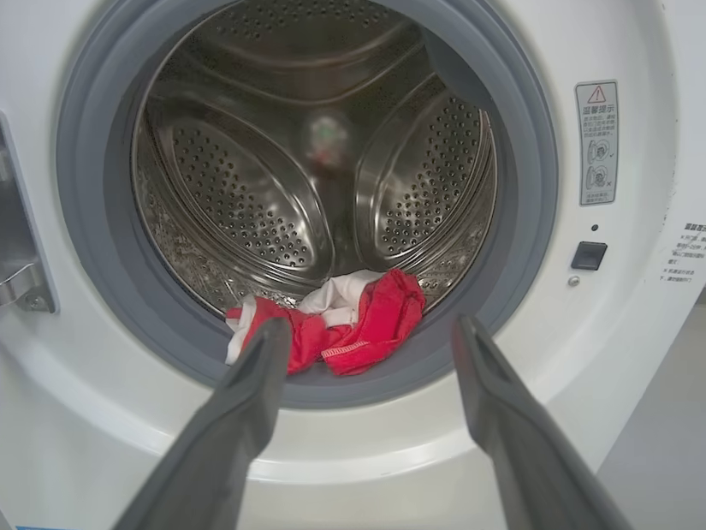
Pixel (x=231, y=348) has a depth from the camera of 0.340 meters.
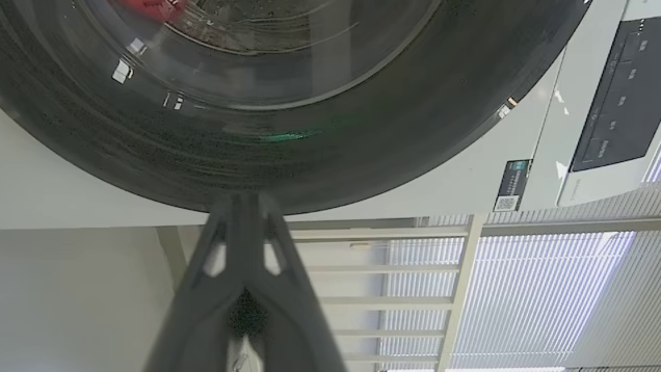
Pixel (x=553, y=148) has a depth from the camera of 0.494 meters.
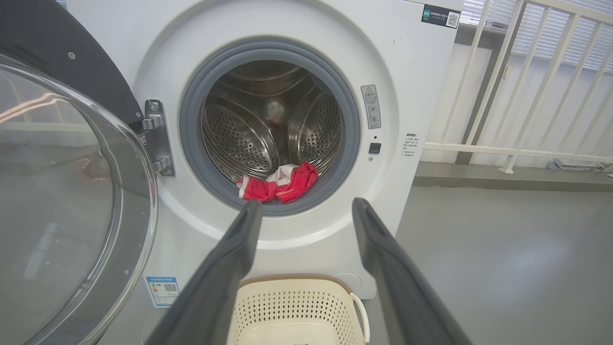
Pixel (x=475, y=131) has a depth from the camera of 1.392 meters.
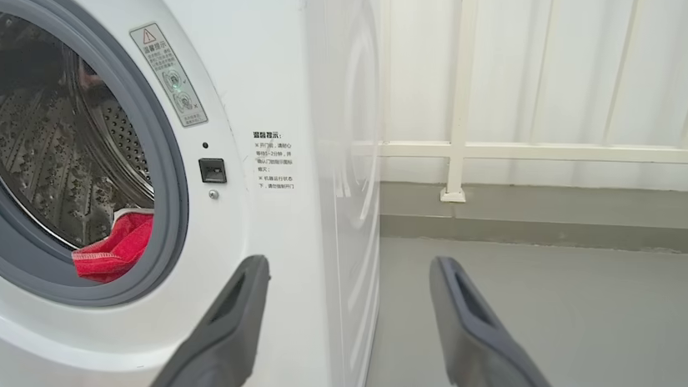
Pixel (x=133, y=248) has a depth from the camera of 0.438 meters.
